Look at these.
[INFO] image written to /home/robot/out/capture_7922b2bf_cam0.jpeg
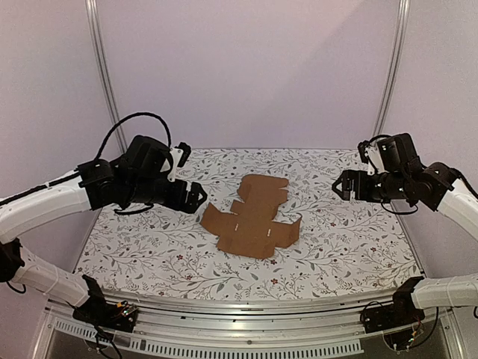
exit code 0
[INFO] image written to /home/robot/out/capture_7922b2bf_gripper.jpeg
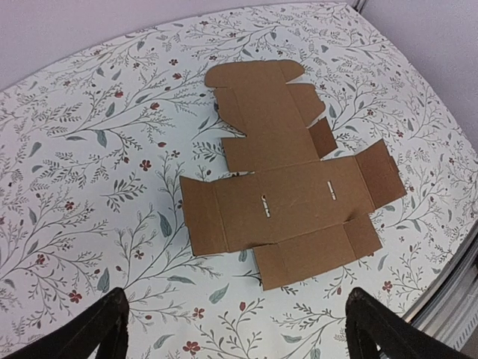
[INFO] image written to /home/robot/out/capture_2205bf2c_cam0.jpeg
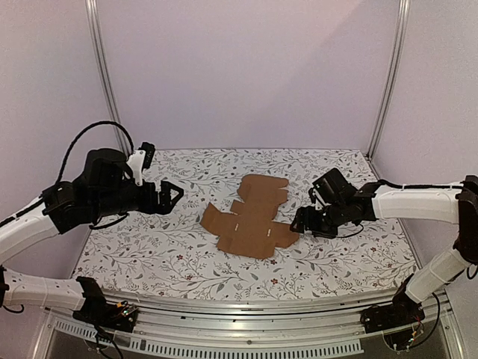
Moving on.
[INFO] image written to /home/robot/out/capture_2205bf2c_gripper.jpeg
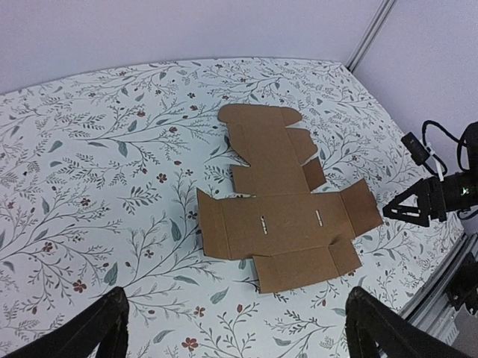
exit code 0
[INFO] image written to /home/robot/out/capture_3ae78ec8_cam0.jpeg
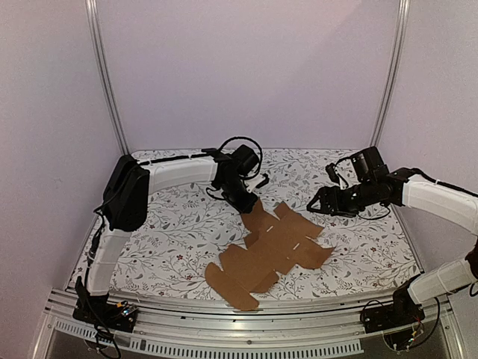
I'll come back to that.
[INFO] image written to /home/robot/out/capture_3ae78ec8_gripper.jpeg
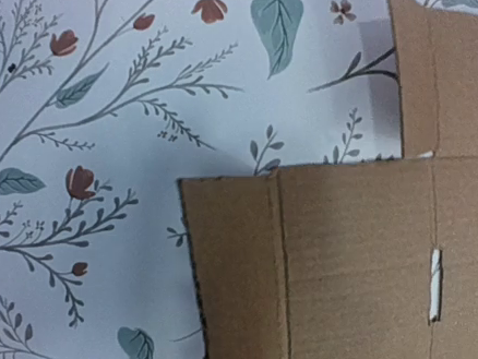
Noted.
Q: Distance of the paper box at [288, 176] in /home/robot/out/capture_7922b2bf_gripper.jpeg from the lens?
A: 14.2 inches
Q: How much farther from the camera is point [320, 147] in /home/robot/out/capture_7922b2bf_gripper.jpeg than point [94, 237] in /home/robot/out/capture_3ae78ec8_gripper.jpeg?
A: 10.0 inches
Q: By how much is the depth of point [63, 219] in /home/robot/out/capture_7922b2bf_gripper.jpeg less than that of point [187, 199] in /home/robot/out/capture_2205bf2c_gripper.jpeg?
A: 3.4 inches
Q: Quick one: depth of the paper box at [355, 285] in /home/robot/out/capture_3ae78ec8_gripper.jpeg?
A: 4.9 inches
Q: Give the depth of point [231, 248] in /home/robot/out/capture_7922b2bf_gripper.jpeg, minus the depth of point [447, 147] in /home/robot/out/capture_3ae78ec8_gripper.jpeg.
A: 7.2 inches
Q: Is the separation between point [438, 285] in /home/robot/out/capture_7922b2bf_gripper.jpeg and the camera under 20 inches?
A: Yes
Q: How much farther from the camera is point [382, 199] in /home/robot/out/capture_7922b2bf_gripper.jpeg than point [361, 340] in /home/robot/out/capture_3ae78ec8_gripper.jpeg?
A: 8.6 inches
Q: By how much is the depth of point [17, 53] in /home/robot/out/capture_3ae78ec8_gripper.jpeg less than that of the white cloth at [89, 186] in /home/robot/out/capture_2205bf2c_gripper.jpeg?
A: 9.1 inches
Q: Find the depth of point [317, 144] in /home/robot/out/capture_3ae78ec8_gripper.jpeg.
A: 5.0 inches
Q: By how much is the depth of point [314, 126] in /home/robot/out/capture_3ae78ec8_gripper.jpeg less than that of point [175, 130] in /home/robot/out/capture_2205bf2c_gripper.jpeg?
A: 12.8 inches
